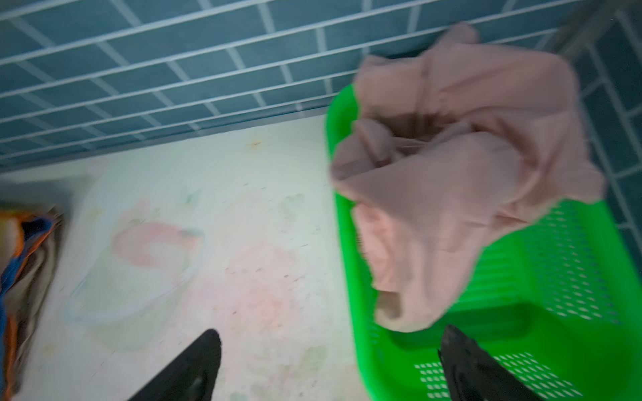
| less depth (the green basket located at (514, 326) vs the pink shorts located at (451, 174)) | the pink shorts |
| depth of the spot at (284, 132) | 42.5 centimetres |
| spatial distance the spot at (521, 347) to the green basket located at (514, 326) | 2.2 centimetres |
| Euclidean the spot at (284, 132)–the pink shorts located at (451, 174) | 30.8 centimetres |
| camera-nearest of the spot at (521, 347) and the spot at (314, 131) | the spot at (521, 347) |
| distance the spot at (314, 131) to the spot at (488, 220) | 30.5 centimetres |
